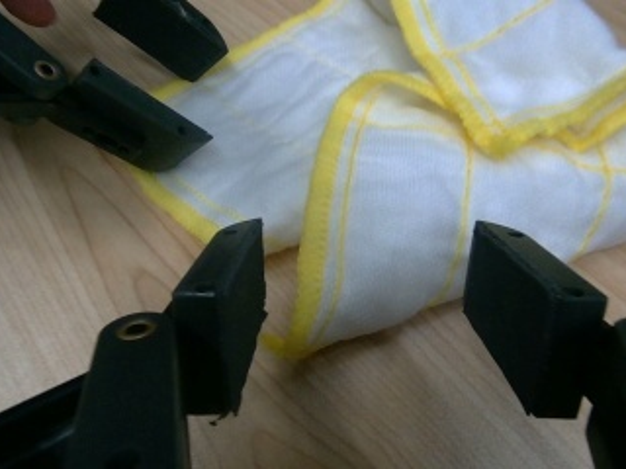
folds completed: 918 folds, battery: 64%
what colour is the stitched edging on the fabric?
yellow
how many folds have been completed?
918 folds
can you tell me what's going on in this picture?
a dark gripper is open over a folded white cloth with yellow trim on a wood-grain surface, with another dark gripper-like tool touching the cloth at the upper left.
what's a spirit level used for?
it's used to check whether a surface is perfectly horizontal or vertical.
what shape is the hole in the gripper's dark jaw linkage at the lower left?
round
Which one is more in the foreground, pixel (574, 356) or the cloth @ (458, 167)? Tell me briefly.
Pixel (574, 356).
